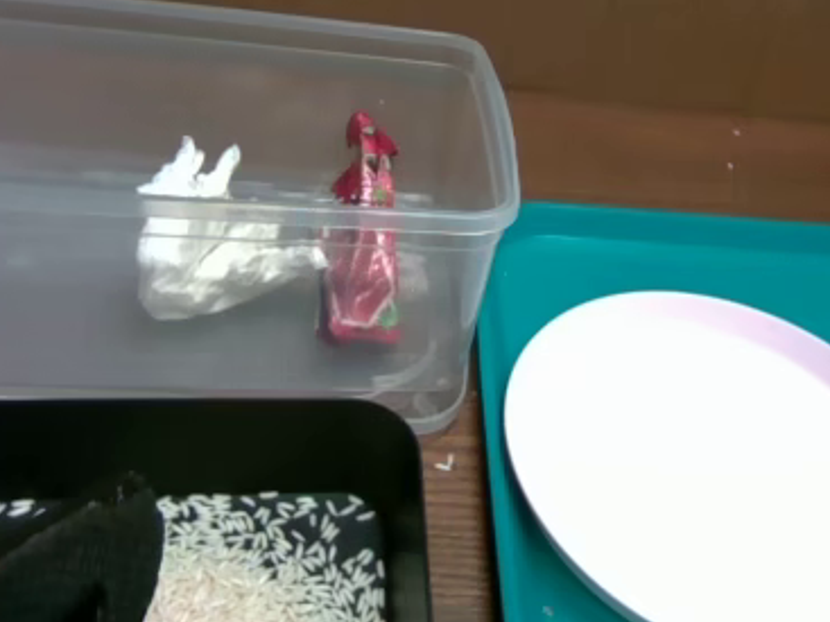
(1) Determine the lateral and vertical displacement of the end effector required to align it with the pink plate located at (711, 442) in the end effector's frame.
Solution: right: 8.5cm and down: 13.9cm
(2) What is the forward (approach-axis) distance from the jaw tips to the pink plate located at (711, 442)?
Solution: 17.8cm
